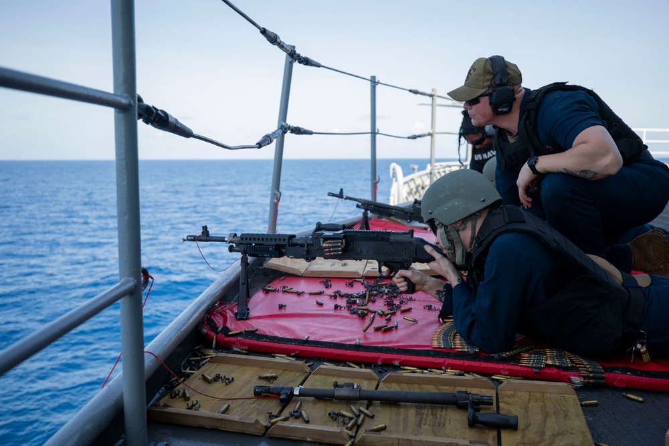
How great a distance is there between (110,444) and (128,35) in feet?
5.99

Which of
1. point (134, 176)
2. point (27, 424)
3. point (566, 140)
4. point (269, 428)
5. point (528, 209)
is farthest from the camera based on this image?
point (27, 424)

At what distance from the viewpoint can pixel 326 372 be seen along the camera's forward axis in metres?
2.92

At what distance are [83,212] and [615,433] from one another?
68694mm

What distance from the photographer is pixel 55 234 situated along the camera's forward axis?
4688cm

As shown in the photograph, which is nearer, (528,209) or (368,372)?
(368,372)

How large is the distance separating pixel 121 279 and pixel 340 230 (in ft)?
8.42

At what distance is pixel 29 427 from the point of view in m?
14.0

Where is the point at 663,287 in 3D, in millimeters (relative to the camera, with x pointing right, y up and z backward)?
(2116, -417, -3109)

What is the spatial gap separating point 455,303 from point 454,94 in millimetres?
1696

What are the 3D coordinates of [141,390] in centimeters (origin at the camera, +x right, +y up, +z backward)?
(-81, -70, -203)

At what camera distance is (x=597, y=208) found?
366 centimetres

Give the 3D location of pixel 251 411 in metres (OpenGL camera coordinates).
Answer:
(-0.44, -0.99, -2.54)

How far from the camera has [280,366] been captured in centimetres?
302

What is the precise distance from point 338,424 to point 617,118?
10.3 feet

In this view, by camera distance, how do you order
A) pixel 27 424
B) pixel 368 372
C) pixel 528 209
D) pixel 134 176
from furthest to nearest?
1. pixel 27 424
2. pixel 528 209
3. pixel 368 372
4. pixel 134 176

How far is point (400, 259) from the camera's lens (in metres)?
3.91

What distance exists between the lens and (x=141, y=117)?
79.8 inches

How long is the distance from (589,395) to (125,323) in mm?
2529

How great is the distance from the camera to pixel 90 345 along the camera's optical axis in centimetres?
2092

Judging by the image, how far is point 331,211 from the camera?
61.1 metres

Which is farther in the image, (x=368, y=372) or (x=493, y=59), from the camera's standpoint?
(x=493, y=59)

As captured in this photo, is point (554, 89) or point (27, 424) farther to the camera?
point (27, 424)
